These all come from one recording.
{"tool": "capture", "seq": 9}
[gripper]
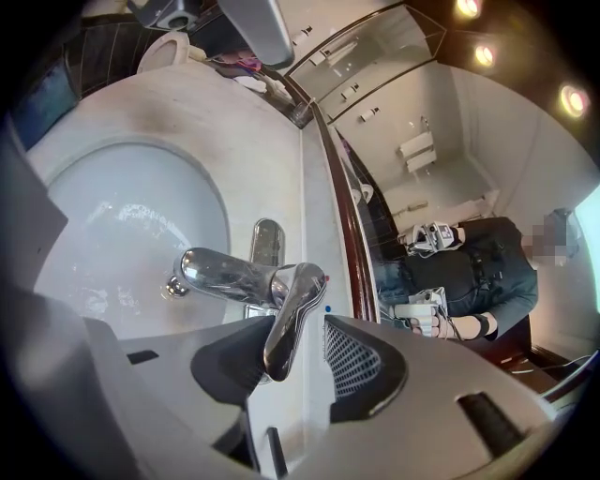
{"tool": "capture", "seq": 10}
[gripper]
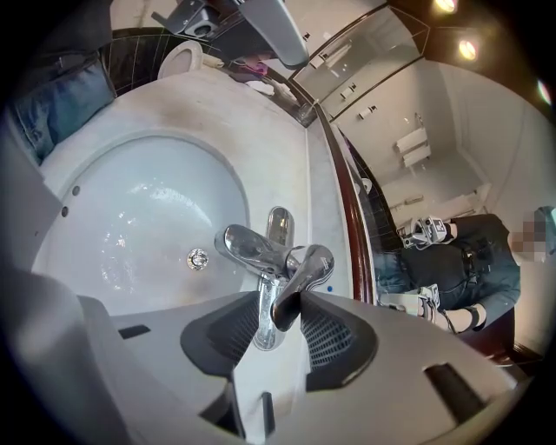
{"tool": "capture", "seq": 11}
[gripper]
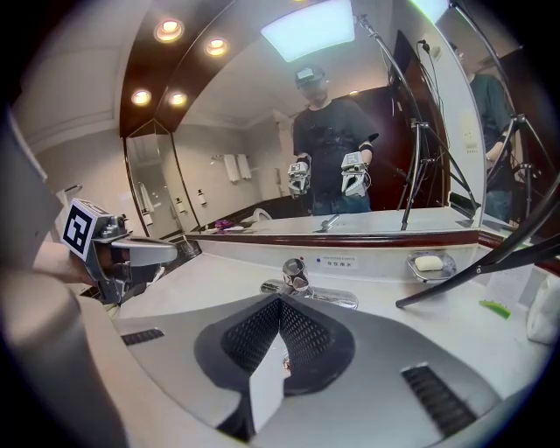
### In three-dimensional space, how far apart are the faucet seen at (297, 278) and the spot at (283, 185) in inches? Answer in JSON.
{"estimate_in": 71.4}

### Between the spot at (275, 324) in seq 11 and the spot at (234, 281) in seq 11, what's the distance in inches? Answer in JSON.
{"estimate_in": 16.2}

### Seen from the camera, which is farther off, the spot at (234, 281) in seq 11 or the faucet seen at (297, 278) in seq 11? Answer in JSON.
{"estimate": "spot at (234, 281) in seq 11"}

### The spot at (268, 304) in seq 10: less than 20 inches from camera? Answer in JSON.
{"estimate": true}

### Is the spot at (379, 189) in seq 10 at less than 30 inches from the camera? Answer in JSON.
{"estimate": false}

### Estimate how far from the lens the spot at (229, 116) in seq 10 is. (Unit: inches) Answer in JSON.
{"estimate_in": 11.8}

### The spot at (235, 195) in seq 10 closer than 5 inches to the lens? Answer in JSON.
{"estimate": false}

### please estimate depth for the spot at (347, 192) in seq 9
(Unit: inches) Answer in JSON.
{"estimate_in": 10.9}

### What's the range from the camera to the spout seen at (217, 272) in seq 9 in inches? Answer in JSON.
{"estimate_in": 3.8}

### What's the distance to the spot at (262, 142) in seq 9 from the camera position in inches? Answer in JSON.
{"estimate_in": 13.5}

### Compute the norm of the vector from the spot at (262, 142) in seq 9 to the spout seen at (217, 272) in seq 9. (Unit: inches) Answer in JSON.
{"estimate_in": 15.5}

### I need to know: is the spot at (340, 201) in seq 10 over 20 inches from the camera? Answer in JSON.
{"estimate": false}

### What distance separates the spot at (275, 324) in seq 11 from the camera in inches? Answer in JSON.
{"estimate_in": 3.7}

